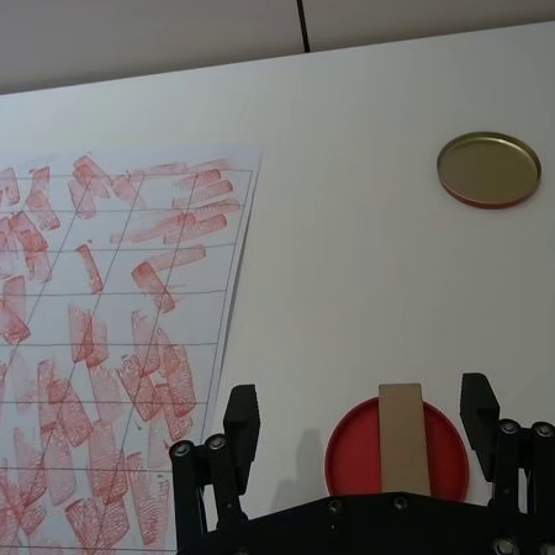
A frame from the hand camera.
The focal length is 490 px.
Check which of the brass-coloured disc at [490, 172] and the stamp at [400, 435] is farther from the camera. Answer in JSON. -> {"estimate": "brass-coloured disc"}
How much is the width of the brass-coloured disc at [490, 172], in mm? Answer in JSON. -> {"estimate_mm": 66}
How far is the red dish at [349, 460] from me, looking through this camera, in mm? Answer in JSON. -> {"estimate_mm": 225}
